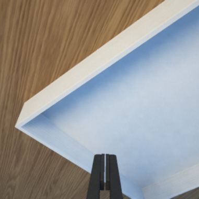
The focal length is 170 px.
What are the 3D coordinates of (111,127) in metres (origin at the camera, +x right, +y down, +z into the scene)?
(0.017, 0.040, 0.240)

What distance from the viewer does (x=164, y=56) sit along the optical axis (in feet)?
0.600

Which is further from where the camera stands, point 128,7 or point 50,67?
point 50,67

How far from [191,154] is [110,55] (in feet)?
0.899

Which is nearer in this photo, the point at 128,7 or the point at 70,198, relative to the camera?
the point at 128,7

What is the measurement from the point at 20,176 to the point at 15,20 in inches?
10.02

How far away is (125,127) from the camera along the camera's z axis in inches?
9.62

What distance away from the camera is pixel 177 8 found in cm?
12.8

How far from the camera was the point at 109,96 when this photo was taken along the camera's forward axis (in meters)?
0.207

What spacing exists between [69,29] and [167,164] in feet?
0.978

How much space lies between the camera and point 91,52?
0.572 ft

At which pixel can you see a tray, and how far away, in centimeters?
[151,101], 22.0 centimeters

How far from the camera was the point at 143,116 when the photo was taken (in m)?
0.235

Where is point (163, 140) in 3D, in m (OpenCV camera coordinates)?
(0.107, 0.069, 0.274)

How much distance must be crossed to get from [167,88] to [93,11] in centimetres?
12.8

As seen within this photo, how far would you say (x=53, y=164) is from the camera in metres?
0.284

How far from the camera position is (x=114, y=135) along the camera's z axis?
0.253 meters
